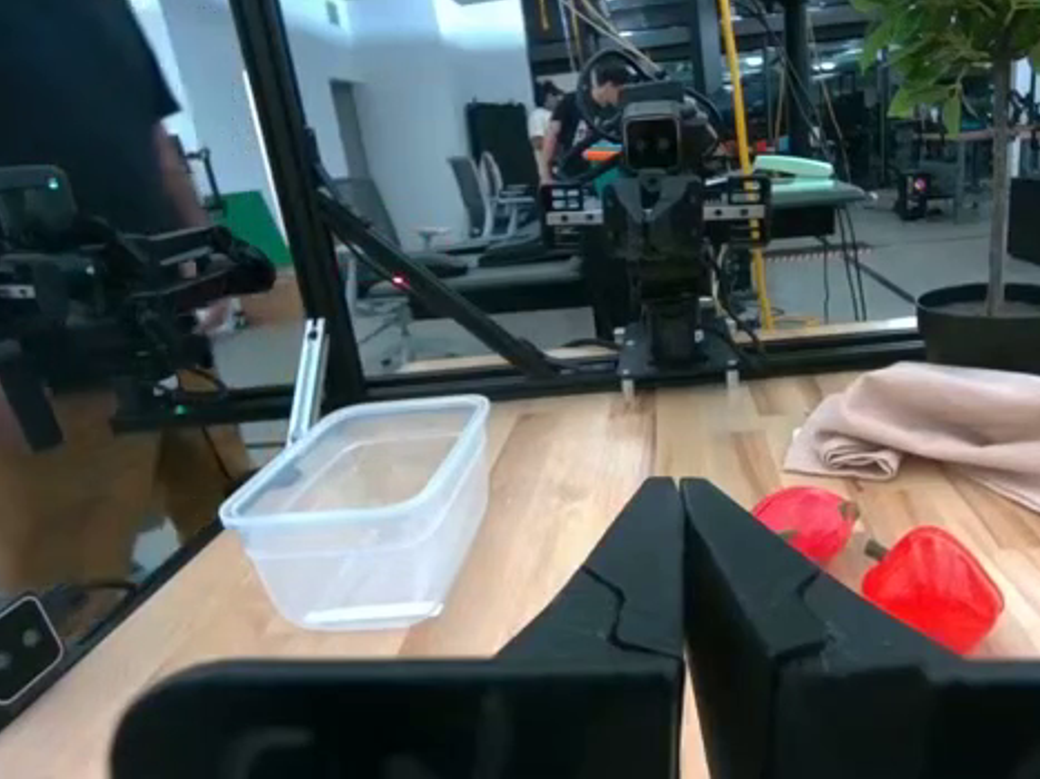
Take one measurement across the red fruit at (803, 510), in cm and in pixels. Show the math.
Actual size ≈ 4.5 cm
Opposite edges: (779, 492), (845, 541)
Apparent size = sqrt((845 - 779)^2 + (541 - 492)^2) = 82 px
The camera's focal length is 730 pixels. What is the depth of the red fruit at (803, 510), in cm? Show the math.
Depth = focal length * actual size / apparent size = 730 * 4.5 / 82 = 40.1 cm
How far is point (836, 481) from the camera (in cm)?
52.2
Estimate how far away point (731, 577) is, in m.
0.076
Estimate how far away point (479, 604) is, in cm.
42.8
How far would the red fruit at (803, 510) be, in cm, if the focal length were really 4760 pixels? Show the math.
Depth = focal length * actual size / apparent size = 4760 * 4.5 / 82 = 261.2 cm
